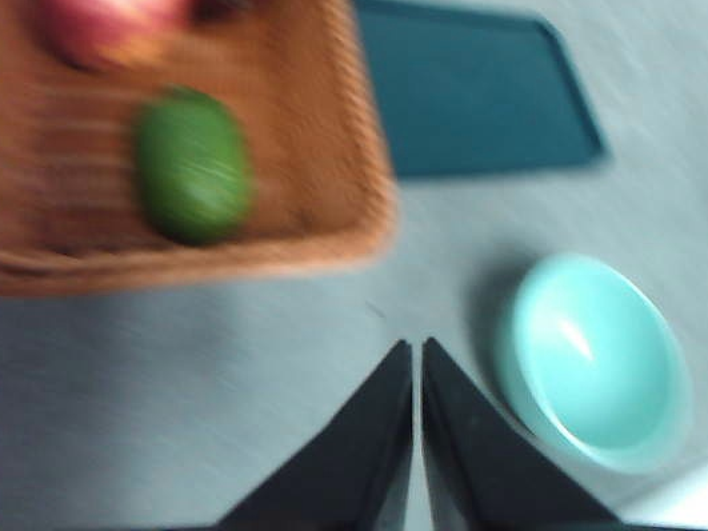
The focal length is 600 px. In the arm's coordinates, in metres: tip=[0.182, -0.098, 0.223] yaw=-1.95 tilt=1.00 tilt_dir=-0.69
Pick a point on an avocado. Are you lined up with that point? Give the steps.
Avocado: pixel (191, 166)
Going straight down, the gripper lands at: (225, 497)
Offset right in the picture ≈ -0.049 m
Offset up in the picture ≈ 0.127 m
Picture right, in the arm's axes = (cos(yaw), sin(yaw)) = (cos(-1.95), sin(-1.95)) = (-0.370, -0.929)
Picture up, in the arm's axes = (-sin(yaw), cos(yaw)) = (0.929, -0.370)
Move = offset right · picture right + offset up · picture up = -0.049 · (-0.370, -0.929) + 0.127 · (0.929, -0.370) = (0.136, -0.001) m
New position = tip + move = (0.182, -0.098) + (0.136, -0.001) = (0.318, -0.099) m
Length of the move = √(0.136² + (-0.001)²) = 0.136 m
Lined up (within 0.02 m)? 0.136 ≥ 0.02, so no
